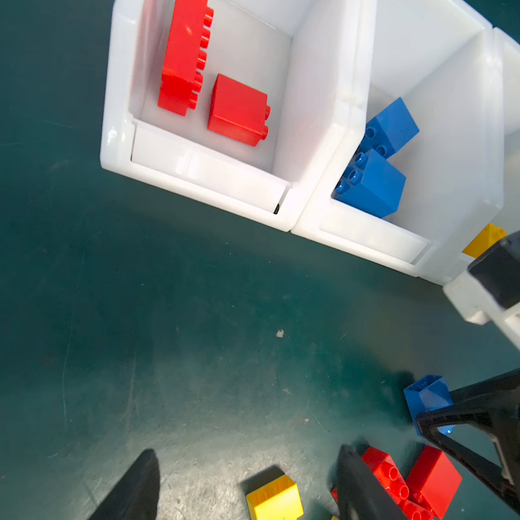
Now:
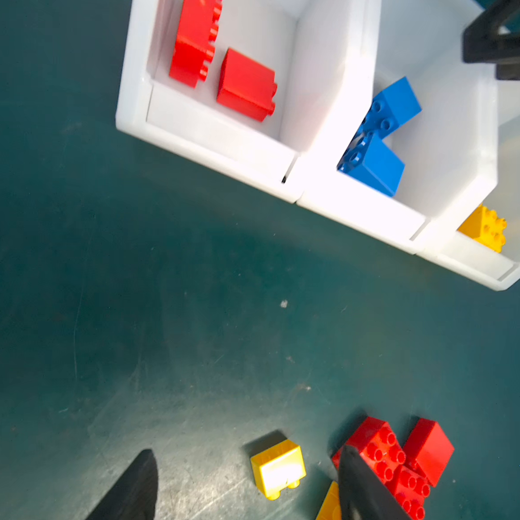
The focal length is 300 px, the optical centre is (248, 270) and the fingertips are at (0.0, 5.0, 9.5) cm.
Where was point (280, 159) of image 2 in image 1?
[272, 190]
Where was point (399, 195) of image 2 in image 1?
[399, 216]
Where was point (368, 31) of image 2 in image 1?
[361, 56]
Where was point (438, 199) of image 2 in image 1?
[441, 222]
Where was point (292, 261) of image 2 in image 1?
[288, 289]
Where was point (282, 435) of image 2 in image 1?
[280, 471]
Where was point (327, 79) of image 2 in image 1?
[319, 106]
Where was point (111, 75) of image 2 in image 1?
[98, 108]
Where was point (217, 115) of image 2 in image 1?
[204, 150]
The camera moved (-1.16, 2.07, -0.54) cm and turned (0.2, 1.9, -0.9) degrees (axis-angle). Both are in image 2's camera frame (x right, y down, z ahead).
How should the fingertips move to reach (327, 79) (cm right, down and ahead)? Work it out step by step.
In image 1: (319, 106)
Lens distortion: small, but non-square pixels can throw off triangulation
Estimated depth ≈ 19.0 cm
Right of the camera ≈ 5.0 cm
Down from the camera ≈ -11.3 cm
Offset = (right, down, depth) − fingertips = (5.0, -11.3, 19.0) − (0.0, 5.0, 9.5) = (5.0, -16.3, 9.5) cm
Would closing now pinch that exact spot? no
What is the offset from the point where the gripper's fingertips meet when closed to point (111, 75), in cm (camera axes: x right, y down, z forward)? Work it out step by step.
In image 1: (98, 108)
Lens distortion: small, but non-square pixels can throw off triangulation
Estimated depth ≈ 19.5 cm
Right of the camera ≈ -8.9 cm
Down from the camera ≈ -11.9 cm
Offset = (right, down, depth) − fingertips = (-8.9, -11.9, 19.5) − (0.0, 5.0, 9.5) = (-8.9, -16.9, 10.0) cm
Would closing now pinch that exact spot? no
